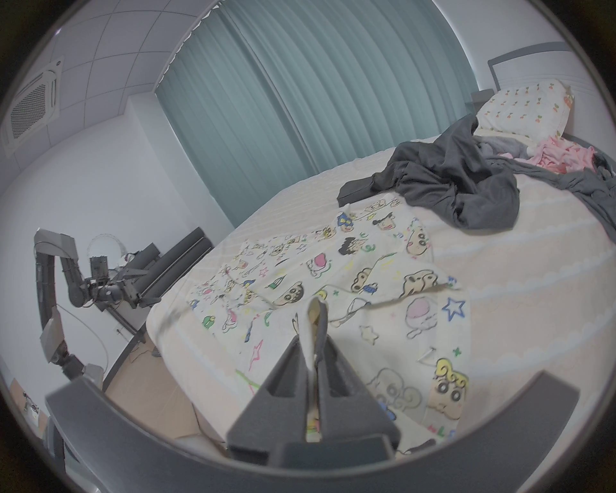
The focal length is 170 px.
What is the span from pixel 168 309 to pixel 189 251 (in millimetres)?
1806

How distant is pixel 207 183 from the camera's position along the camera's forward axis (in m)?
2.143

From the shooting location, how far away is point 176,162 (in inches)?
70.88

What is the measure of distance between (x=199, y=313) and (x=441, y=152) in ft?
2.038

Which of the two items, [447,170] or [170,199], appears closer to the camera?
[447,170]

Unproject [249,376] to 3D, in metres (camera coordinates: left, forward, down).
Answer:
(0.073, 0.169, 0.161)

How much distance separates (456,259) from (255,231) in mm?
715

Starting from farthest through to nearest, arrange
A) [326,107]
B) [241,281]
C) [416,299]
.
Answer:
[326,107] > [241,281] > [416,299]

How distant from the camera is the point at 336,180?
82.1 centimetres

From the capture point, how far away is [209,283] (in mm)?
464

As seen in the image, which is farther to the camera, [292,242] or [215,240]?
[215,240]

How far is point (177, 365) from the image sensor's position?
0.752ft

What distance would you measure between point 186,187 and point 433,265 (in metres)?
2.714

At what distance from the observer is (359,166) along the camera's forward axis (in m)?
0.885

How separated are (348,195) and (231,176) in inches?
79.97

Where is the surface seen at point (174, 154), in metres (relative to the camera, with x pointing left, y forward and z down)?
(1.884, 1.763, -1.305)

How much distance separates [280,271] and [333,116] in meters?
1.511

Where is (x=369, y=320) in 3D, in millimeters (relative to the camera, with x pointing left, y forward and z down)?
(-69, 169, 82)

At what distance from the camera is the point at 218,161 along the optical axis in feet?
6.079

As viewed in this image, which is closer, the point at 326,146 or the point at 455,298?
the point at 455,298

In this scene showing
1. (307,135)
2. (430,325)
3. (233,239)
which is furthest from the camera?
(307,135)

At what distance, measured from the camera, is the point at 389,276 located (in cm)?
19.0

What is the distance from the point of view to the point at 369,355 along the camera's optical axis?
5.42 inches
